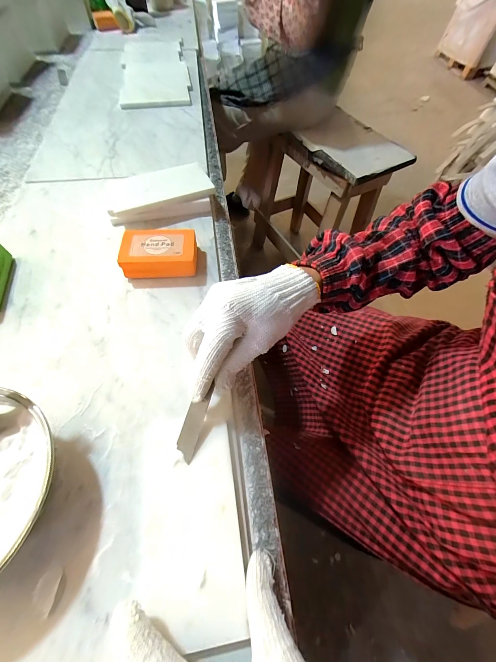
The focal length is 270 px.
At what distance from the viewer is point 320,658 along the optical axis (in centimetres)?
70.3

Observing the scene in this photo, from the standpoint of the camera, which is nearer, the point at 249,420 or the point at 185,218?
the point at 249,420

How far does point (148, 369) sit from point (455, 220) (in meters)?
0.348

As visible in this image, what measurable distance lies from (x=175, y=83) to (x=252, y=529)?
3.026 ft

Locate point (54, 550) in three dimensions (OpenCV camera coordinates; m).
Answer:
(-0.152, 0.173, 0.211)

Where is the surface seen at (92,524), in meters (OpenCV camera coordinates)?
(-0.129, 0.160, 0.222)

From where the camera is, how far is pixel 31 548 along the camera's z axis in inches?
8.27

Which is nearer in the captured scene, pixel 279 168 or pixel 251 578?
pixel 251 578

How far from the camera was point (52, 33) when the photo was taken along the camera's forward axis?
2.658 feet

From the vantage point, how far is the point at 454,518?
278mm

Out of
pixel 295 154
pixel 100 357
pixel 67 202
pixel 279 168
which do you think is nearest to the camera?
pixel 100 357

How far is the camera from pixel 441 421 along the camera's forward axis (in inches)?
12.17

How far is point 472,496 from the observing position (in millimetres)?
267

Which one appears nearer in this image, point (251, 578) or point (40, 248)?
point (251, 578)

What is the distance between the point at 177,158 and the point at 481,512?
66.8 cm

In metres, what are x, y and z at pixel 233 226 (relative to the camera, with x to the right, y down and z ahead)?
(-0.086, -0.625, 1.602)

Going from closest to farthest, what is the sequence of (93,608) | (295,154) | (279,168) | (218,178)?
1. (93,608)
2. (218,178)
3. (295,154)
4. (279,168)

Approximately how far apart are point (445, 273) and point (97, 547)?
417 mm

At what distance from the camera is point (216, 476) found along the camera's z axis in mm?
234

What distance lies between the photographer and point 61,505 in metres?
0.226

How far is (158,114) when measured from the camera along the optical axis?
0.603 m

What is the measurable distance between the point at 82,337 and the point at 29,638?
244 millimetres

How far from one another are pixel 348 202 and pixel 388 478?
0.857 metres
